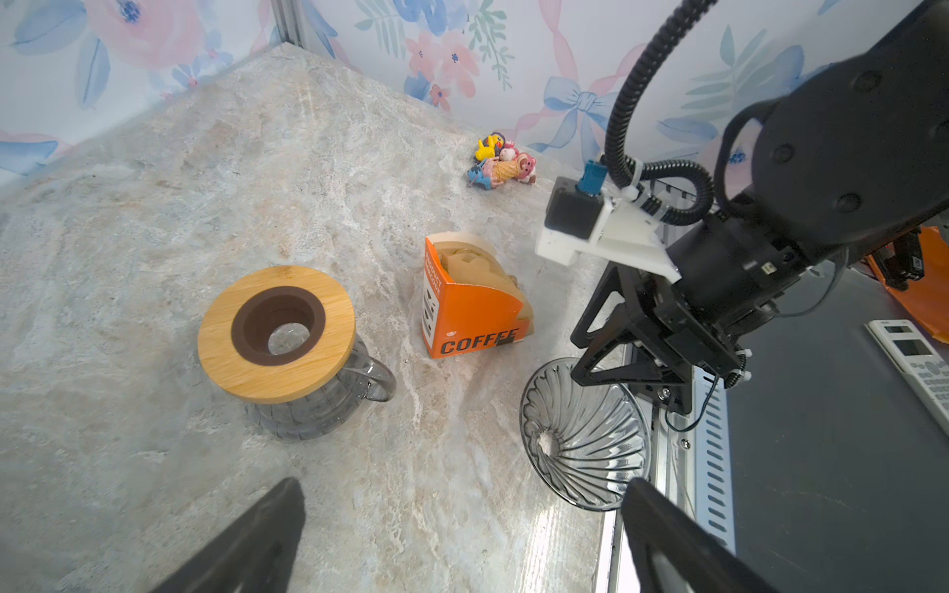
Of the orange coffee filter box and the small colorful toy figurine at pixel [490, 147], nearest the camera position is the orange coffee filter box.
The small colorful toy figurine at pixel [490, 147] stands 33 mm high.
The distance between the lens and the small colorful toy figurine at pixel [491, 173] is 491 mm.
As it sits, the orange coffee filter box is 115 mm tall.
